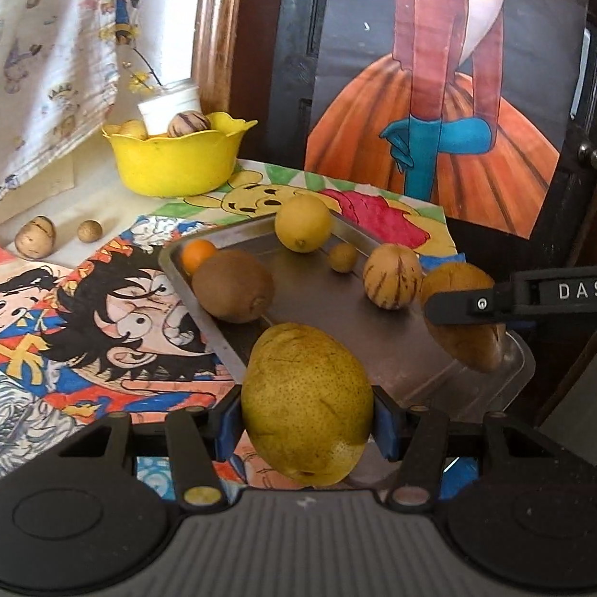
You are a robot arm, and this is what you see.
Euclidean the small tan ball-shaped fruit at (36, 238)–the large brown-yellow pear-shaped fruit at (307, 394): 34 cm
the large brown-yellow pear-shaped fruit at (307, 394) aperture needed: 5 cm
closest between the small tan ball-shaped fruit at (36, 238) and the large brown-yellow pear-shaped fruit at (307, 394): the large brown-yellow pear-shaped fruit
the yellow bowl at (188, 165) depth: 40 cm
